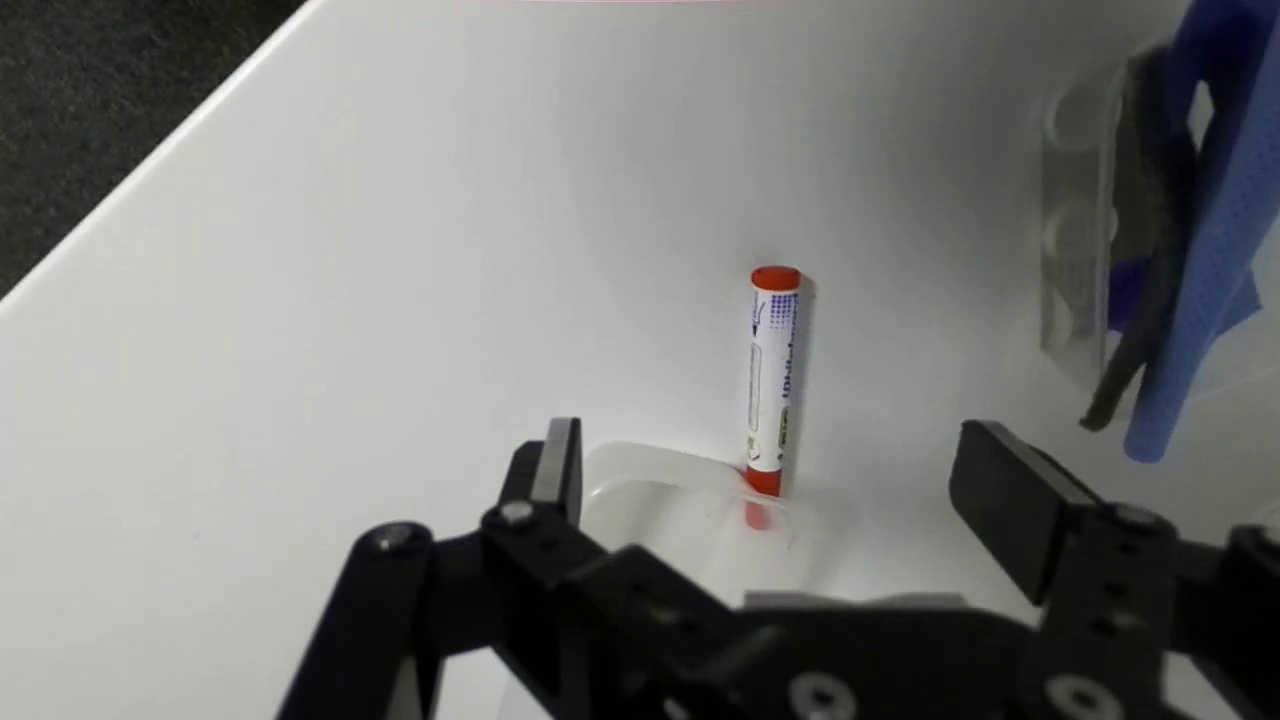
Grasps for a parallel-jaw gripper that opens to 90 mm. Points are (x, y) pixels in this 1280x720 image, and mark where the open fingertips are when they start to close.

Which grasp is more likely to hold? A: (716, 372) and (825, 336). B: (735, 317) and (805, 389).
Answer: A

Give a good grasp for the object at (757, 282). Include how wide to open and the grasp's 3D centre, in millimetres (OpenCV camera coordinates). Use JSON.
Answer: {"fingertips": [[740, 382], [798, 375]], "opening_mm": 29, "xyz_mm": [60, 7, 344]}

